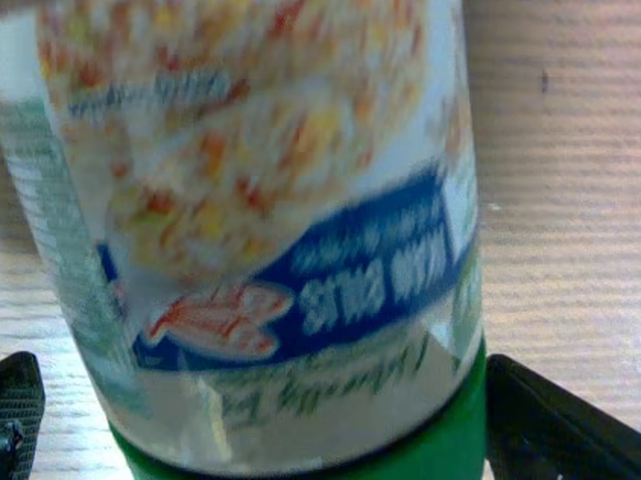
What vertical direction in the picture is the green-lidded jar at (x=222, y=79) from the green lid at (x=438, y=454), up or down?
Up.
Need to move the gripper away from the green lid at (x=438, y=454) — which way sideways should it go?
Left.
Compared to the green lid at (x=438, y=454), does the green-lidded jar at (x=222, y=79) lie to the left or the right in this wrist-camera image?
Left.
